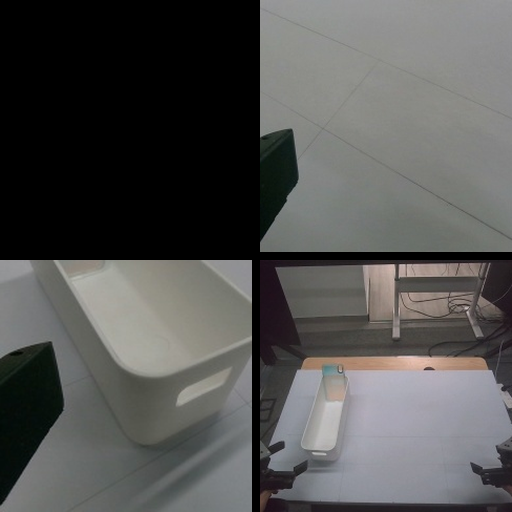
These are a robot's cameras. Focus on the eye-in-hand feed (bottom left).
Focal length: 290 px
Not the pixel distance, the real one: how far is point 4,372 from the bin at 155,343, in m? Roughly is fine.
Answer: 0.21
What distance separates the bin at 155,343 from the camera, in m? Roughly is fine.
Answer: 0.27
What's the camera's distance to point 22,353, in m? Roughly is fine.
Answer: 0.09
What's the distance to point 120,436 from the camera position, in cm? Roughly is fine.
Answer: 22
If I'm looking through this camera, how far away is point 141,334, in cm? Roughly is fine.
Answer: 28
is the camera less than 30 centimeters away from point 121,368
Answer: Yes.
